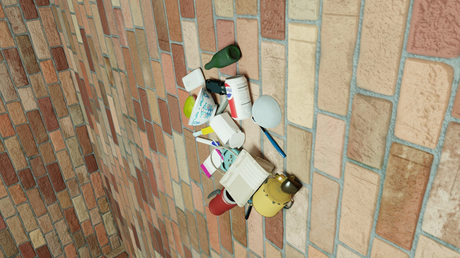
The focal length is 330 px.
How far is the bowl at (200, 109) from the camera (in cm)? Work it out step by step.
Opposite edges: (204, 88), (191, 125)
Real size ≈ 14.3 cm
Size in pixels = √((204 - 191)² + (125 - 88)²) = 39 px
Depth = focal length × real size / size in pixels = 330 × 14.3 / 39 = 121.0 cm
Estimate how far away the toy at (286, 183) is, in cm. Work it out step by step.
Opposite edges: (277, 173), (294, 194)
Real size ≈ 8.6 cm
Size in pixels = √((294 - 277)² + (194 - 173)²) = 27 px
Depth = focal length × real size / size in pixels = 330 × 8.6 / 27 = 105.1 cm
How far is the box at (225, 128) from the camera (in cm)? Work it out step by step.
Opposite edges: (215, 115), (240, 147)
Real size ≈ 14.1 cm
Size in pixels = √((240 - 215)² + (147 - 115)²) = 41 px
Depth = focal length × real size / size in pixels = 330 × 14.1 / 41 = 113.5 cm
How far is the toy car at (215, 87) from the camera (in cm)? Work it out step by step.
Opposite edges: (205, 84), (225, 89)
Real size ≈ 7.2 cm
Size in pixels = √((225 - 205)² + (89 - 84)²) = 21 px
Depth = focal length × real size / size in pixels = 330 × 7.2 / 21 = 113.1 cm
